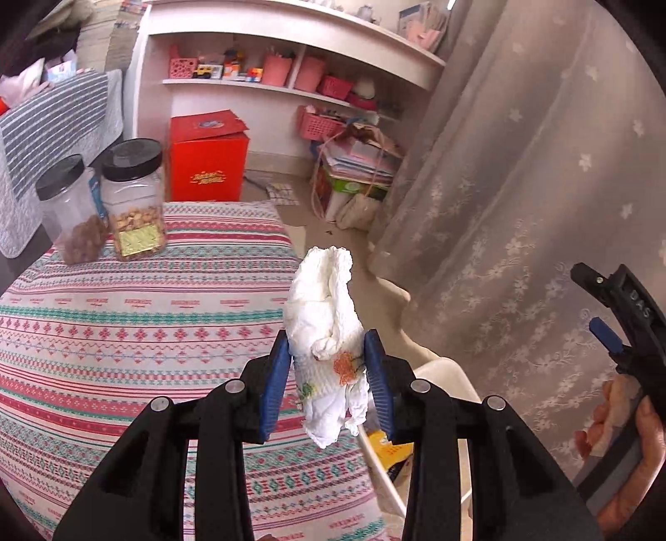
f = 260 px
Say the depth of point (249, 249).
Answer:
The depth is 41.4 centimetres.
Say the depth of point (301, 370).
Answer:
The depth is 11.6 centimetres.
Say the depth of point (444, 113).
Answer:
The depth is 55.4 centimetres.
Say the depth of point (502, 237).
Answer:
The depth is 43.0 centimetres.
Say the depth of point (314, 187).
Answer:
The depth is 107.0 centimetres.
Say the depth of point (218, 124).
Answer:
The depth is 71.4 centimetres.
